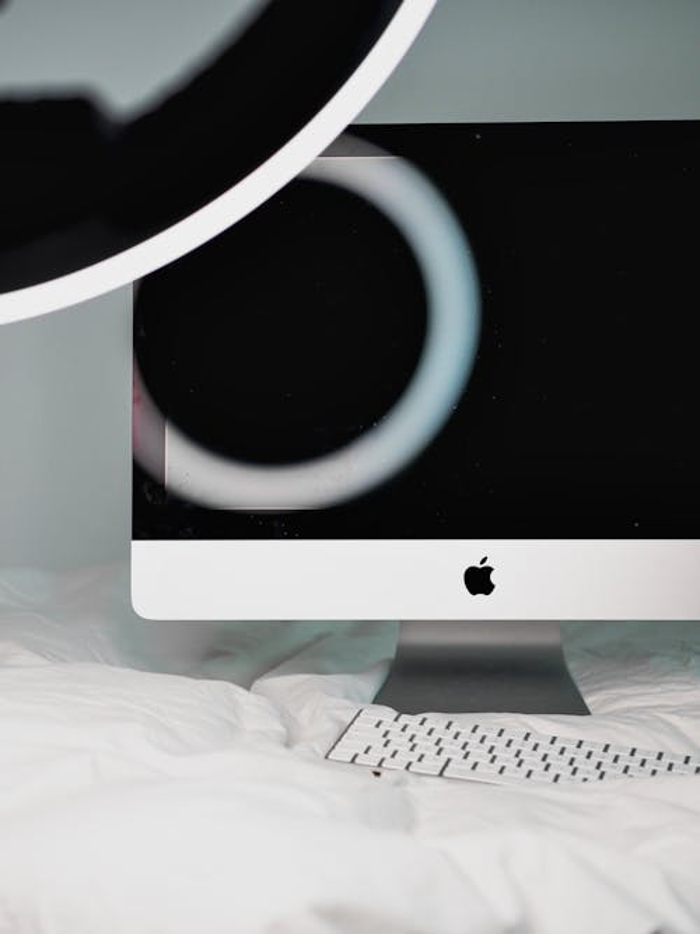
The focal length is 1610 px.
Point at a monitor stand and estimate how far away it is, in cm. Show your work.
Location: (480, 668)
Opposite edges: (391, 668), (573, 679)
Size in the image = √((573 − 391)² + (679 − 668)²) = 182 px
Real size ≈ 15.3 cm
Distance = focal length × real size / size in the image = 1610 × 15.3 / 182 = 135.3 cm
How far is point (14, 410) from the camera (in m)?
1.744
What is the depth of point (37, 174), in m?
0.664
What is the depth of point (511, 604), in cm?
127.9
